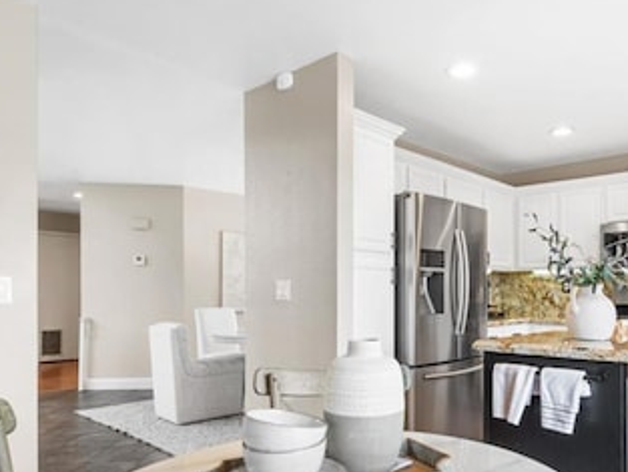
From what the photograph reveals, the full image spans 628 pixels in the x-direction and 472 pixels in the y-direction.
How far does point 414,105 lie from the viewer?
144 inches

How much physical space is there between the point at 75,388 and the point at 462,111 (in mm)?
5673

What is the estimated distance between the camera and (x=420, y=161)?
12.7 feet

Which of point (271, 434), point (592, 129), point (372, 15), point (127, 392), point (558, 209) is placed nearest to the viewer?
point (271, 434)

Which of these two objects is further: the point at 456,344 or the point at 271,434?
the point at 456,344

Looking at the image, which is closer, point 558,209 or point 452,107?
point 452,107

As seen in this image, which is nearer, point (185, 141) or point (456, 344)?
point (456, 344)

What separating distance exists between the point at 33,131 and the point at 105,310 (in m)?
4.76

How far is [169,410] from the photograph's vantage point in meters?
4.77

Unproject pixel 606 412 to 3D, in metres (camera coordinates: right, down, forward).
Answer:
(1.14, 0.69, 1.86)

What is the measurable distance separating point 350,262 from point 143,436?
8.21ft

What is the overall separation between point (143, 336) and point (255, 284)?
412cm

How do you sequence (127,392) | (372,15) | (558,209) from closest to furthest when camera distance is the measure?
(372,15), (558,209), (127,392)

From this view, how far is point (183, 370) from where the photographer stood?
467 centimetres

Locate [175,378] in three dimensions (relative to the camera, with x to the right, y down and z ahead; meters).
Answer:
(-1.13, 1.22, 4.64)

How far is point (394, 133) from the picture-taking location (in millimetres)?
3322

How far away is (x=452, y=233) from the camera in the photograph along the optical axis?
11.3 ft

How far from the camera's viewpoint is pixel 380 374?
990 millimetres

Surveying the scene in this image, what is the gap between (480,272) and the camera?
3666 mm

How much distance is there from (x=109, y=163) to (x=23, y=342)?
12.5 feet

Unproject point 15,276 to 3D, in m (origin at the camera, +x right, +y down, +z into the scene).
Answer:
(-1.28, 0.20, 2.58)

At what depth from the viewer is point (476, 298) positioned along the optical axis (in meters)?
3.58

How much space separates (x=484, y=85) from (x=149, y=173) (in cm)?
431
